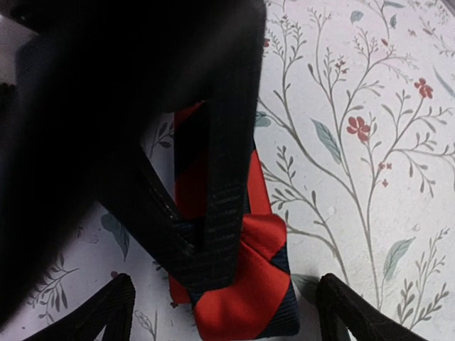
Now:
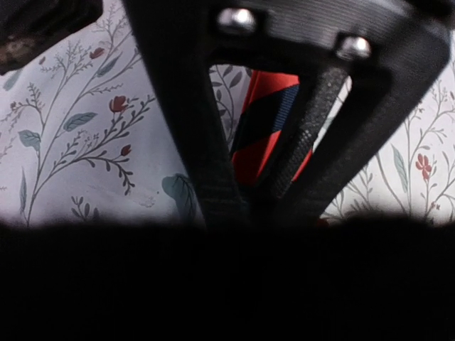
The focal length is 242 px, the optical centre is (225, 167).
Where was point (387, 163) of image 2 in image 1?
[308, 139]
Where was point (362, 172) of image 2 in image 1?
[280, 159]
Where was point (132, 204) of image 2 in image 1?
[83, 244]
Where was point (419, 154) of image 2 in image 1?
[350, 117]
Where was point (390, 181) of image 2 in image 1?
[317, 157]
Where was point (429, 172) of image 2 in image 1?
[367, 132]
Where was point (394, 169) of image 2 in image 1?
[320, 143]
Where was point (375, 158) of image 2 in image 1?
[293, 139]
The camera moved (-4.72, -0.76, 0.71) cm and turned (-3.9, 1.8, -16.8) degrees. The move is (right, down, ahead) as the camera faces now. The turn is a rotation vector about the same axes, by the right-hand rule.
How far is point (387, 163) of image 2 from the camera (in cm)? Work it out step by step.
Same point in image 1: (308, 139)
Lens distortion: too large to triangulate
Depth by eye ≈ 11.5 cm
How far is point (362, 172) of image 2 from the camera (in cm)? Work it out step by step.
Same point in image 1: (280, 159)
Lens distortion: too large to triangulate
Depth by eye ≈ 11.3 cm
